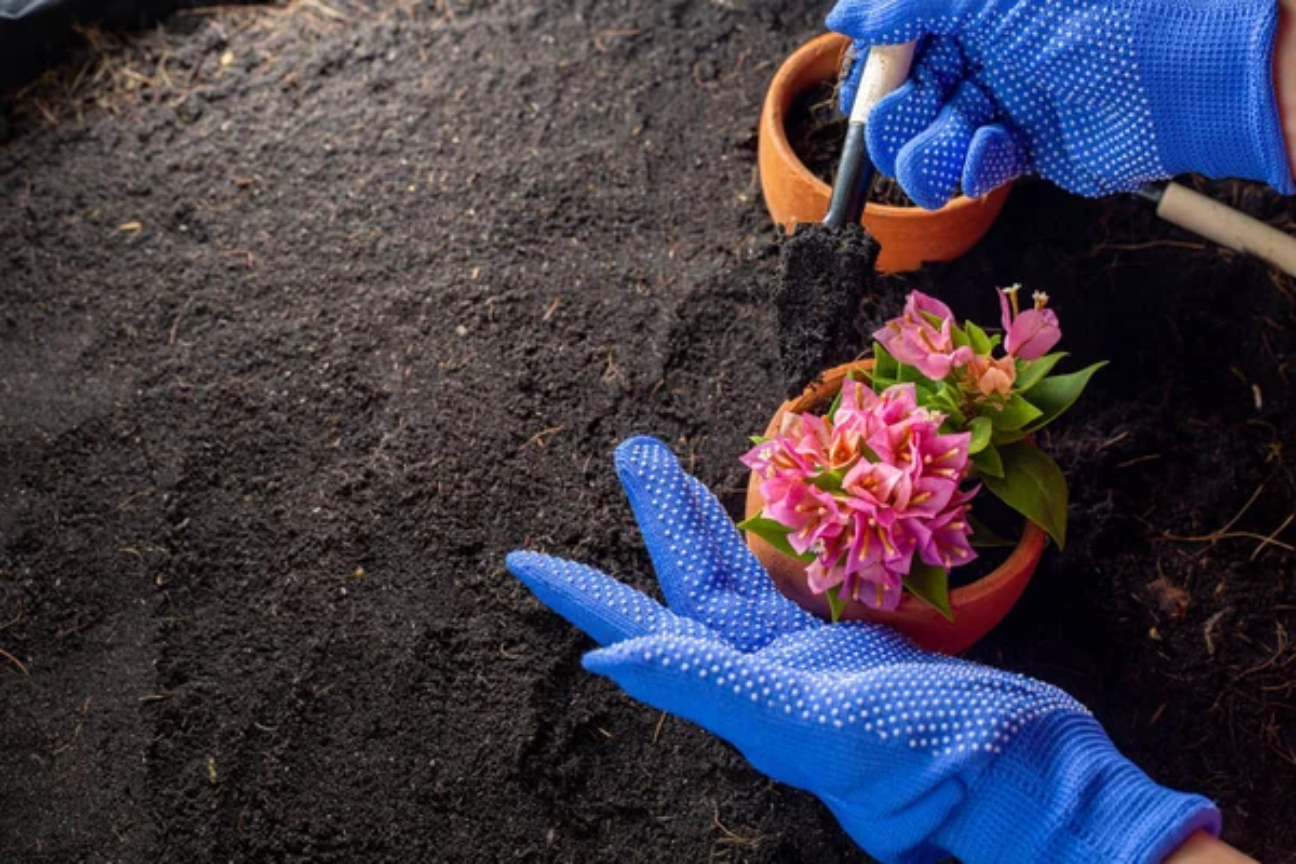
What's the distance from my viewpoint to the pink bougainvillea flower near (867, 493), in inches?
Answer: 24.7
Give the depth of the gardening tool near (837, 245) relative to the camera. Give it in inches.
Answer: 28.0
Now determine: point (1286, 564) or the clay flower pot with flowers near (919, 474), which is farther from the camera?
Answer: point (1286, 564)
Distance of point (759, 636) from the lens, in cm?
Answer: 67.9
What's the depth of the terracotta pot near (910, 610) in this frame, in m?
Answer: 0.682
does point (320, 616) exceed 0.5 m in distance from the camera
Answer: yes
